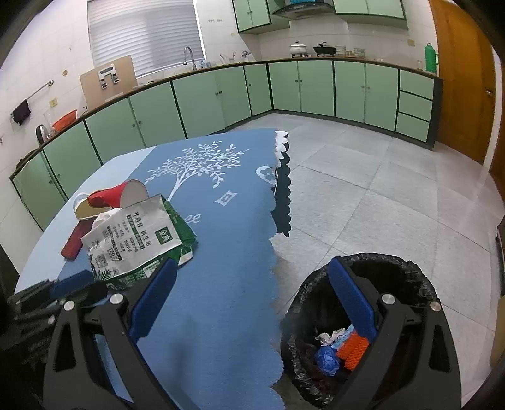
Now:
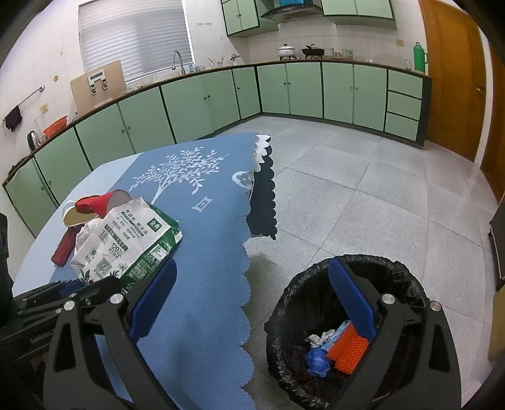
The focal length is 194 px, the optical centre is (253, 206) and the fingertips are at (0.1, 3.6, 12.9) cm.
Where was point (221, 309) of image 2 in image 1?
[251, 306]
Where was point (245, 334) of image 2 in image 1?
[274, 331]
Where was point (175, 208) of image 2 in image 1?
[196, 201]
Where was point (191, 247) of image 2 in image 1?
[217, 241]
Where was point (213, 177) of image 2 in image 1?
[235, 171]
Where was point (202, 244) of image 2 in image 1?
[229, 239]
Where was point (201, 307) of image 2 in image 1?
[230, 304]
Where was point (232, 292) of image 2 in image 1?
[263, 289]
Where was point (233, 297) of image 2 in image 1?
[263, 294]
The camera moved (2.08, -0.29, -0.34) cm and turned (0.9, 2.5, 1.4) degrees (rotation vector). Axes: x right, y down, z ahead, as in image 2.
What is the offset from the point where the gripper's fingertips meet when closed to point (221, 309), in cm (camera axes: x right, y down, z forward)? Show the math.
In image 1: (251, 306)
Lens distortion: too large to triangulate
Depth by eye ≈ 14.1 cm
Right of the camera ≈ -2.6 cm
Down from the camera ≈ 8.4 cm
From the fingertips = (right, down, depth) - fingertips = (-2.6, 8.4, 14.1) - (0.1, 3.6, 12.9) = (-2.7, 4.8, 1.2) cm
Between the fingers? no
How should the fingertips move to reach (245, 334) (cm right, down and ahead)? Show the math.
In image 1: (274, 331)
Lens distortion: too large to triangulate
Depth by eye ≈ 13.4 cm
Right of the camera ≈ -0.6 cm
Down from the camera ≈ 10.5 cm
From the fingertips = (right, down, depth) - fingertips = (-0.6, 10.5, 13.4) - (0.1, 3.6, 12.9) = (-0.7, 6.9, 0.5) cm
Between the fingers? no
